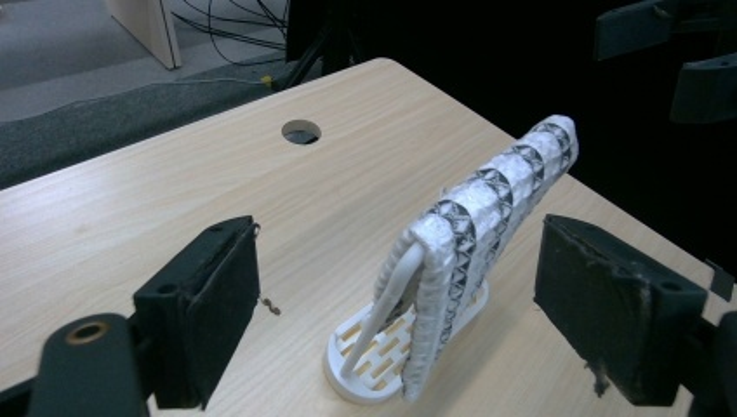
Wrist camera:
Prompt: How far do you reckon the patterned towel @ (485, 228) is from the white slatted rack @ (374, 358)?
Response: Somewhere around 6.9 inches.

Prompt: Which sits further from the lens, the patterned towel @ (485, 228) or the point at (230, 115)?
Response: The point at (230, 115) is more distant.

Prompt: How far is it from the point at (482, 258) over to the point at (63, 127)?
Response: Looks like 58.8 inches.

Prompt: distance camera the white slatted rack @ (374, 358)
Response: That's 11.6 inches.

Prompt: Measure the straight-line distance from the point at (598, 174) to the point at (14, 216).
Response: Close to 41.8 inches.

